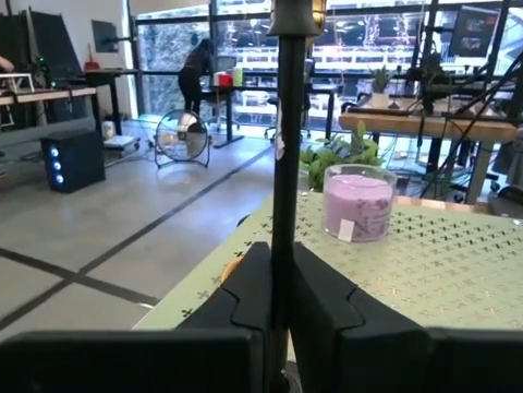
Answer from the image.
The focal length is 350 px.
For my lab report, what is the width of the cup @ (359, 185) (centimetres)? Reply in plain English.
To fit around the cup @ (359, 185), the fingers should spread 4.8 cm.
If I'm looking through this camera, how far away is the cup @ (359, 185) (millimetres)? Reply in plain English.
The depth of the cup @ (359, 185) is 256 mm.
